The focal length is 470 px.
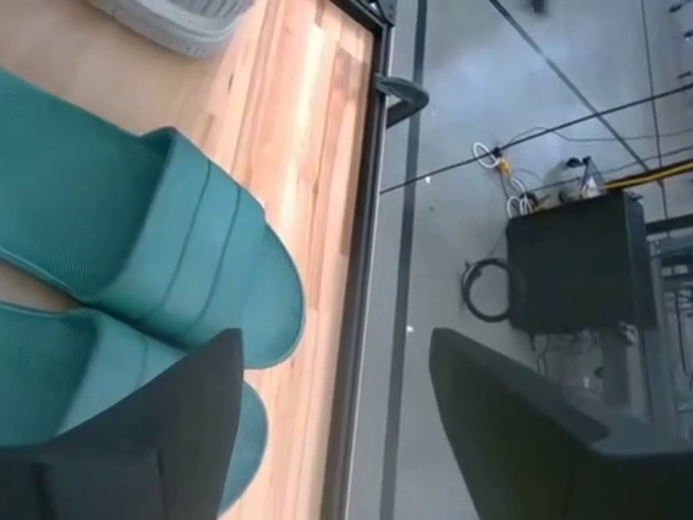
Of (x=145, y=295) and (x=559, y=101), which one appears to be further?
(x=559, y=101)

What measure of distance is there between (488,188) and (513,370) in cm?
268.4

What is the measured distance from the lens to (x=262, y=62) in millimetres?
549

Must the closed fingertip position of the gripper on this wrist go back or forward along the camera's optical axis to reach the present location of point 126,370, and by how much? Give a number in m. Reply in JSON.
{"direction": "forward", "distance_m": 0.079}

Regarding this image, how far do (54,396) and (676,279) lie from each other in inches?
146.44

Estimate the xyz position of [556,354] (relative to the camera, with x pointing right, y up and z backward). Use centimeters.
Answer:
(115.8, -52.7, -270.9)

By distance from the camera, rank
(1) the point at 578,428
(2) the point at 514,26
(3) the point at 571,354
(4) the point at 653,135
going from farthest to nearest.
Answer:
(4) the point at 653,135 > (2) the point at 514,26 > (3) the point at 571,354 > (1) the point at 578,428

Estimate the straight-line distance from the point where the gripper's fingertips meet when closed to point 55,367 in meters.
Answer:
0.15

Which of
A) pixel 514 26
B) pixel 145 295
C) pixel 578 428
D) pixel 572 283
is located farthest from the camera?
pixel 514 26

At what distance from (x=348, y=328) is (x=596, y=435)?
506 millimetres

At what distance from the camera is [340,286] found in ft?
1.89

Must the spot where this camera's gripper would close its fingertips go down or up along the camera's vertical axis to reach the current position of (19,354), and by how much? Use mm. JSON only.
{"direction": "down", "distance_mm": 22}

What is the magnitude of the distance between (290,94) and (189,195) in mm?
387

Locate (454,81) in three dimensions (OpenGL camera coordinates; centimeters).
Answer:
(57.7, 97.1, -261.2)

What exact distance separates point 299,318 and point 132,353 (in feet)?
0.39

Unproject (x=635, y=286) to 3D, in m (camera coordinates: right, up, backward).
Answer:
(1.274, -0.119, -2.191)

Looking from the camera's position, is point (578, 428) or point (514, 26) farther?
point (514, 26)

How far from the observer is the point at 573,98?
3.71 metres

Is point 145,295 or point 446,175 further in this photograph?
point 446,175

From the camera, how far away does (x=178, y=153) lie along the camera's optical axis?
8.86 inches

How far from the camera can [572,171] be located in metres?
3.39

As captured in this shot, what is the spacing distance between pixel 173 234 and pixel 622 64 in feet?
17.59

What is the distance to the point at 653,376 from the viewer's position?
287.7 cm

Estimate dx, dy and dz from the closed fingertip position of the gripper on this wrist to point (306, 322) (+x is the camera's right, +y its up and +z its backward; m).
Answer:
(-0.046, -0.052, -0.422)

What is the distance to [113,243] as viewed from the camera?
22.2 centimetres

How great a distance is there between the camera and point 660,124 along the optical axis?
448.2 centimetres

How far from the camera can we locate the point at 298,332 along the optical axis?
292 millimetres
